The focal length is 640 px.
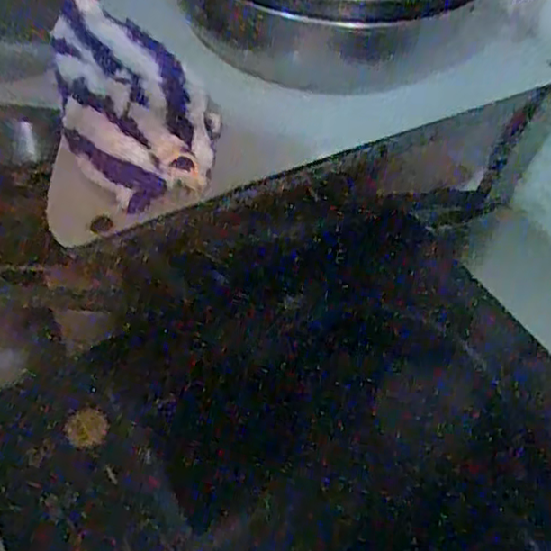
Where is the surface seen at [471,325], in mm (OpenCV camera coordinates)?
(145, 37, 477)

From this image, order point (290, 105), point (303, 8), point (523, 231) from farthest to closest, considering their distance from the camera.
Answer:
1. point (523, 231)
2. point (290, 105)
3. point (303, 8)

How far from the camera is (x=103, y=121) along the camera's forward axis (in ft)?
1.306

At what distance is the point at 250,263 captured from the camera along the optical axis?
1.399ft

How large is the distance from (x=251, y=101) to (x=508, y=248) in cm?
31.3

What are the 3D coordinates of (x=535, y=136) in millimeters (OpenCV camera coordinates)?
(248, -133, 611)

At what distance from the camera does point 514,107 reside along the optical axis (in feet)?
1.846

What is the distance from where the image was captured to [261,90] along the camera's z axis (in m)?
0.530

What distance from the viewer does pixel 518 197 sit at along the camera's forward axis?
0.649 m

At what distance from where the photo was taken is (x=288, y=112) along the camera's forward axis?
21.11 inches

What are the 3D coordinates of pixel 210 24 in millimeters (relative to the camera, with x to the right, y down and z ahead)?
(-50, -192, 488)

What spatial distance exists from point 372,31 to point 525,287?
0.369 metres

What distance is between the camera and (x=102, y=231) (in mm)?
430

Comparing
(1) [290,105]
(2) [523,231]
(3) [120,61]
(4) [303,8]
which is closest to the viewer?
(4) [303,8]

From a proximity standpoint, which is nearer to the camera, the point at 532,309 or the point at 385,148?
the point at 385,148

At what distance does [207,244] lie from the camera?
0.419 m

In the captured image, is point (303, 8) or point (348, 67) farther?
point (348, 67)

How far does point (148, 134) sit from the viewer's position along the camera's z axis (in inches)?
15.66

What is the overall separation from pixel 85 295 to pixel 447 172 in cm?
54.6

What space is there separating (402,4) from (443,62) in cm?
8.8

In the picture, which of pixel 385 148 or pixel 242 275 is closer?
pixel 242 275

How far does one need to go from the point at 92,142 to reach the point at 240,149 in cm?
24.6

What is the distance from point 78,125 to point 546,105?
40.3 cm
